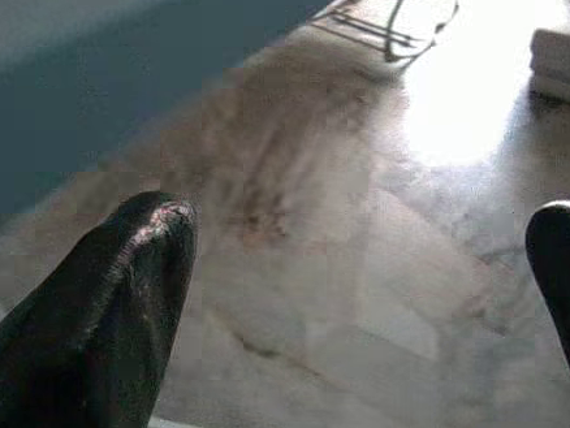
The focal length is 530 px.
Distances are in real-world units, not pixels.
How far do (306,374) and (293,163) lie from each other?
21.34 inches

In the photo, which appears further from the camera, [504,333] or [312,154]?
[312,154]

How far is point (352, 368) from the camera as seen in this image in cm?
86.9

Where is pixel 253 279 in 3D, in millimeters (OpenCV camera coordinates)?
(-57, 120, 991)

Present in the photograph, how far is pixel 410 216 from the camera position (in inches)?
44.50

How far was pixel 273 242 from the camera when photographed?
1.059m

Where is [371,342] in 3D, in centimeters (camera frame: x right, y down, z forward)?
(14.8, 21.9, 90.0)

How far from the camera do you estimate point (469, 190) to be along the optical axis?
1206 mm

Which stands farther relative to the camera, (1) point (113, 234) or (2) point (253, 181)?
(2) point (253, 181)

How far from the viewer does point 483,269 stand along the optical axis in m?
1.025

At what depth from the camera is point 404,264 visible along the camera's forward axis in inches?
40.41

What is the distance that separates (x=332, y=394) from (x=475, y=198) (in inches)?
23.44

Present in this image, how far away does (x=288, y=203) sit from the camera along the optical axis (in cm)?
114.7

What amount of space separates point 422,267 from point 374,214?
0.554 ft

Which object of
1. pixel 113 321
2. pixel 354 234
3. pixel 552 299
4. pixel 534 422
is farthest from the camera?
pixel 354 234

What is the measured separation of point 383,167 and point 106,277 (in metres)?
1.220

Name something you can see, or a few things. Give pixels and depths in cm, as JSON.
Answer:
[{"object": "marble floor", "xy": [432, 269], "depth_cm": 102.0}]

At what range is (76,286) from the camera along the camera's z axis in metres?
0.067
